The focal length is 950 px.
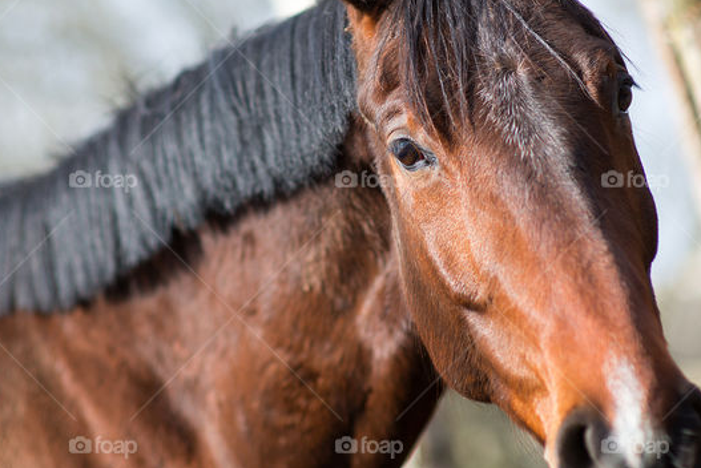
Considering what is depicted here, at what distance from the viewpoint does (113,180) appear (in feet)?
9.51

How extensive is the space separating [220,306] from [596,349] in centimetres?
121

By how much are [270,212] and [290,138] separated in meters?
0.22

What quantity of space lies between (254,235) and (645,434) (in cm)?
131

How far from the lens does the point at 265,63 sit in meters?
2.78

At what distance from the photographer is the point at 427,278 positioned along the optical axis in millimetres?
2406

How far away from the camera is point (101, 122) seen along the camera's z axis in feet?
10.9

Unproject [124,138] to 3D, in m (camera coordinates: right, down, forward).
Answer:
(-0.71, -0.30, 2.96)

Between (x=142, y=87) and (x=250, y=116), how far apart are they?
834 mm

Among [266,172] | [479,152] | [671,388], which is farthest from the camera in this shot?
[266,172]

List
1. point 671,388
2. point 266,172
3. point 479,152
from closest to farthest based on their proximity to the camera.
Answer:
point 671,388 < point 479,152 < point 266,172

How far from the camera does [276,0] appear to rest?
634cm

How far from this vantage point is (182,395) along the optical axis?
9.20 ft

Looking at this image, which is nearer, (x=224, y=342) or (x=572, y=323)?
(x=572, y=323)

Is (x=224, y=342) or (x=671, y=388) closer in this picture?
(x=671, y=388)

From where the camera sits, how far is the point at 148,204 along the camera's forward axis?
2.85 meters

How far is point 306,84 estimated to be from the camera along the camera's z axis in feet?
8.83

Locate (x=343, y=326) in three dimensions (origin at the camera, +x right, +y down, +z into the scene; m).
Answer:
(-0.02, 0.26, 2.66)

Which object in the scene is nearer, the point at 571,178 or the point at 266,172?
the point at 571,178

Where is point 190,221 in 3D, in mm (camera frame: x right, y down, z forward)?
(-476, -38, 2813)

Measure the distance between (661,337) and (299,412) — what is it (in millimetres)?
1063

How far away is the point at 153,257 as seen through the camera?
2858 mm

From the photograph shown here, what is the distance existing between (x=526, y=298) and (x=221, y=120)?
111 centimetres
